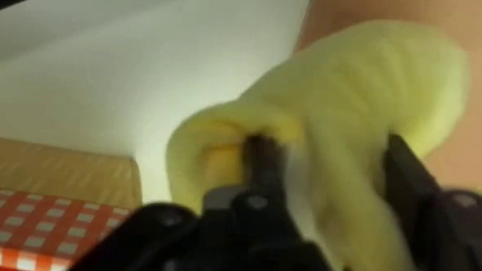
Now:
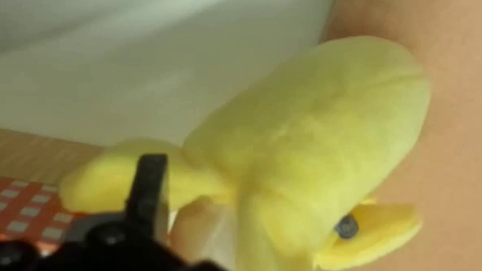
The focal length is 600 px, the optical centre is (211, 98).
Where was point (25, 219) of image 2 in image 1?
[10, 228]
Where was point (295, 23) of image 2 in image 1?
[271, 33]
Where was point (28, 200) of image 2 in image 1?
[13, 210]
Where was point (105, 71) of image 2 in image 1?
[90, 81]
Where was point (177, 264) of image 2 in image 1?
on the gripper
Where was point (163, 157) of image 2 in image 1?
on the gripper
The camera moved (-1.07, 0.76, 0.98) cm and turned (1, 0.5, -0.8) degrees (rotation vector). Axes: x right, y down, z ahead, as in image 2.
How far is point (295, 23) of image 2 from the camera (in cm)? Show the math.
Same point in image 1: (271, 33)
Lens distortion: small
Corrected for the turn = (271, 33) rotated by (-1, -0.5, 0.8) degrees = (266, 44)
Disparity in x = 266 - 295 = -29 px
Pixels from centre = 266 - 211 = 55 px
Depth = (focal length · move right - pixels from centre · move ahead) / disparity = (600 · (-1.07) - 55 · 0.98) / (-29) = (-642 - 53.9) / (-29) = -695.9 / (-29) = 24.0 cm
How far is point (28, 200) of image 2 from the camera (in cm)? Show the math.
Same point in image 1: (13, 210)
Lens distortion: small
Corrected for the turn = (13, 210) rotated by (-1, -0.5, 0.8) degrees = (5, 218)
Disparity in x = 5 - 28 = -23 px
Pixels from centre = 5 - 211 = -206 px
Depth = (focal length · move right - pixels from centre · move ahead) / disparity = (600 · (-1.07) - (-206) · 0.98) / (-23) = (-642 - (-201.88)) / (-23) = -440.12 / (-23) = 19.1 cm
